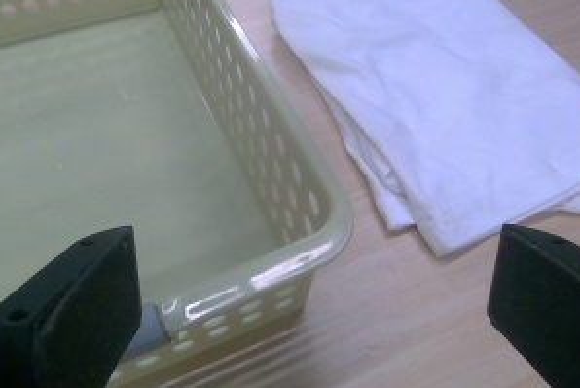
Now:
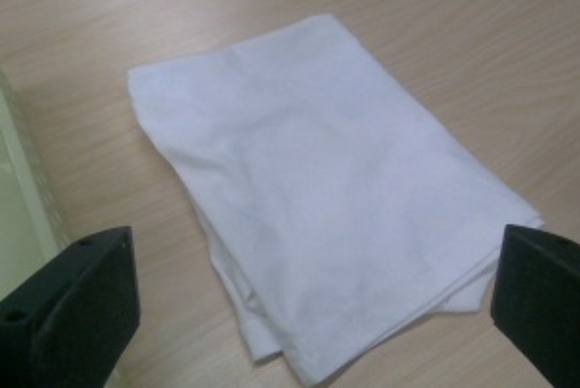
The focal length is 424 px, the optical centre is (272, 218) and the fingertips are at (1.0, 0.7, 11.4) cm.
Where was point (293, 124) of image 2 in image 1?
[420, 45]
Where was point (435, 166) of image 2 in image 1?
[557, 90]
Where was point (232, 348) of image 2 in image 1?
[367, 220]
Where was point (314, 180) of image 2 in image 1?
[442, 91]
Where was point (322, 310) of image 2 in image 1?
[454, 192]
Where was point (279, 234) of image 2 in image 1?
[412, 130]
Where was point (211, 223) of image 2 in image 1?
[349, 114]
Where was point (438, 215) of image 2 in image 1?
[562, 129]
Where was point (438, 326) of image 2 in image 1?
[559, 223]
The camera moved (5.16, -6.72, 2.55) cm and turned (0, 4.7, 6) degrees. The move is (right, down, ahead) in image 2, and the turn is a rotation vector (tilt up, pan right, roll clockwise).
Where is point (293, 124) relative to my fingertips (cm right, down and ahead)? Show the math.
Same point in image 1: (420, 45)
Lens distortion: small
With the camera's turn undone = (420, 45) rotated by (0, -4.7, -6) degrees = (364, 37)
Shift in y = 37 − 124 = -87 px
Pixels from centre = 37 − 218 = -181 px
Depth = (focal length × move down − pixels from centre × move ahead) ÷ shift = (424 × (-6.72) − (-181) × 2.55) ÷ (-87) = (-2849.28 − (-461.55)) ÷ (-87) = -2387.73 ÷ (-87) = 27.4 cm
Right of the camera = (x − centre x) × depth ÷ focal length = (293 − 272) × 27.4 ÷ 424 = 1.4 cm
Down from the camera = (y − centre y) × depth ÷ focal length = (124 − 218) × 27.4 ÷ 424 = -6.1 cm
From the fingertips = (right, down, depth) − fingertips = (1.4, -6.1, 27.4) − (1.0, 0.7, 11.4) = (0.4, -6.8, 16.0) cm
Between the fingers? no
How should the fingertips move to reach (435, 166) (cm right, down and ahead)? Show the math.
Same point in image 1: (557, 90)
Lens distortion: small
With the camera's turn undone = (557, 90) rotated by (0, -4.7, -6) degrees = (495, 70)
Shift in y = 70 − 166 = -96 px
Pixels from centre = 70 − 218 = -148 px
Depth = (focal length × move down − pixels from centre × move ahead) ÷ shift = (424 × (-6.72) − (-148) × 2.55) ÷ (-96) = (-2849.28 − (-377.4)) ÷ (-96) = -2471.88 ÷ (-96) = 25.7 cm
Right of the camera = (x − centre x) × depth ÷ focal length = (435 − 272) × 25.7 ÷ 424 = 9.9 cm
Down from the camera = (y − centre y) × depth ÷ focal length = (166 − 218) × 25.7 ÷ 424 = -3.2 cm
From the fingertips = (right, down, depth) − fingertips = (9.9, -3.2, 25.7) − (1.0, 0.7, 11.4) = (8.9, -3.9, 14.3) cm
Between the fingers? no
